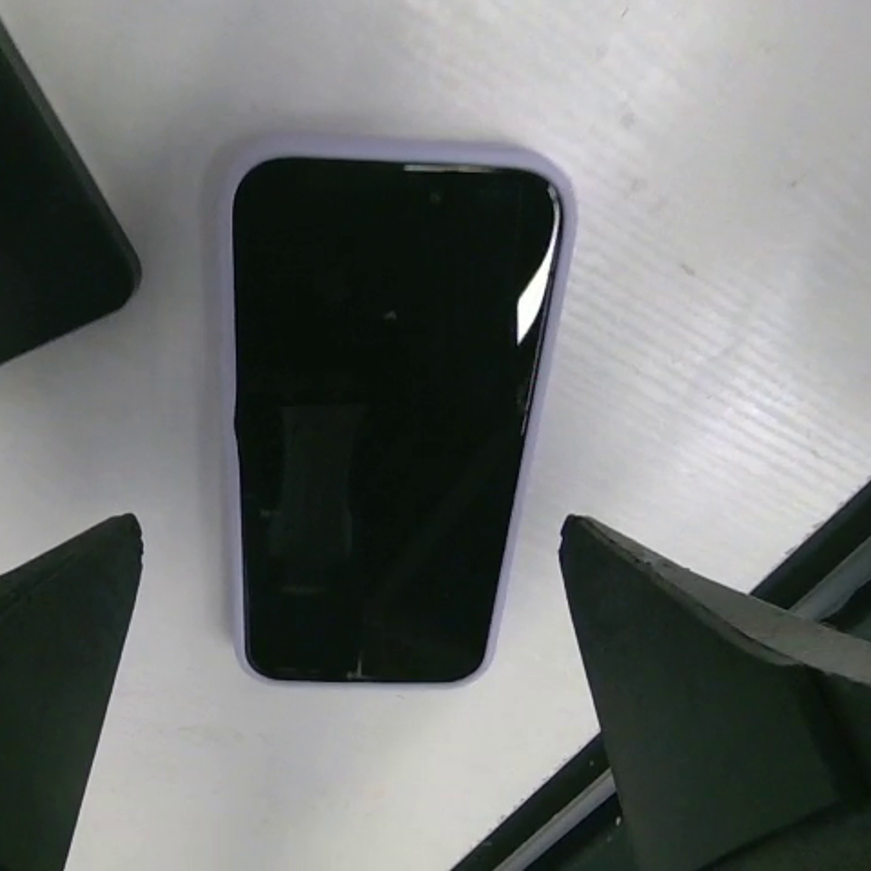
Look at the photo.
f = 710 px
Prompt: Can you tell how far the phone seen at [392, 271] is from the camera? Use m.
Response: About 0.157 metres.

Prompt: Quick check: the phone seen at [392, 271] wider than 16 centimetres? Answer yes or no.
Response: No.

